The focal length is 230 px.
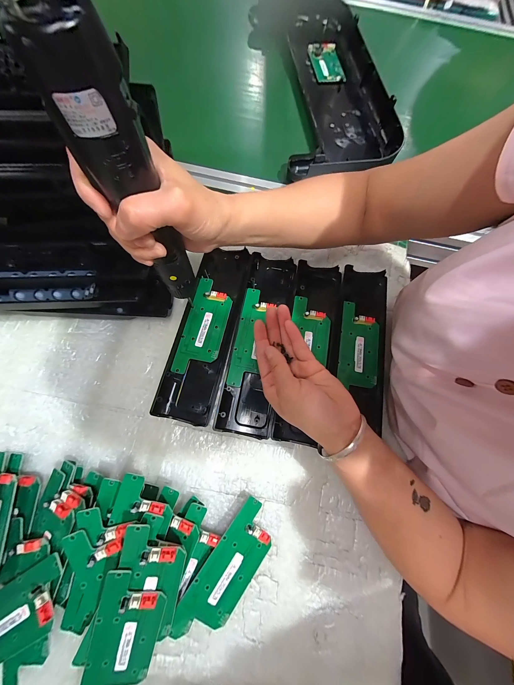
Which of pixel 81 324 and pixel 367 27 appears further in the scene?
pixel 367 27

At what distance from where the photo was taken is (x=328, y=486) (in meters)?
0.28

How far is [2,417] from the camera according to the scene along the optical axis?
280 mm

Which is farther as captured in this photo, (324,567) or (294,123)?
(294,123)

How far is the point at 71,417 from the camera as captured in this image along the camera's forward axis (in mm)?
284

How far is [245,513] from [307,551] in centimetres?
8.2

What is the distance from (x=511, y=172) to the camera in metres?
0.15

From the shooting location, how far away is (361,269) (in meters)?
0.37

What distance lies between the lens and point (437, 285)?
0.652ft

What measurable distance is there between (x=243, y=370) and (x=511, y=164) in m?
0.28

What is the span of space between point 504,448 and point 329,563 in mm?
222

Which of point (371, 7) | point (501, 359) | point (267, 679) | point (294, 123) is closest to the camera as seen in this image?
point (501, 359)

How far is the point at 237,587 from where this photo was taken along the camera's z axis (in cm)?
24.2

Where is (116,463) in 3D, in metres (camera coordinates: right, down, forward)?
(-0.166, 0.143, 0.273)

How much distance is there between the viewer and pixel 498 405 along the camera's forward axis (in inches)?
6.18

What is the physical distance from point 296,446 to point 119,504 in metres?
0.19

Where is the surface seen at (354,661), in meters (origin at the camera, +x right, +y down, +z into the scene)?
(0.100, 0.327, 0.236)

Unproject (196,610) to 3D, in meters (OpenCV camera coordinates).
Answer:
(-0.060, 0.266, 0.228)

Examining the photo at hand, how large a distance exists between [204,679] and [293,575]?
0.12 meters

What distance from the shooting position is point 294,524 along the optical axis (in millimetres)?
264

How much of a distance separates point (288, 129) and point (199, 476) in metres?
0.67

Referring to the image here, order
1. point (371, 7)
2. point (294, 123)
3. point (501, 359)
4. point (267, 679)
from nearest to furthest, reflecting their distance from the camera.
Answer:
point (501, 359)
point (267, 679)
point (294, 123)
point (371, 7)
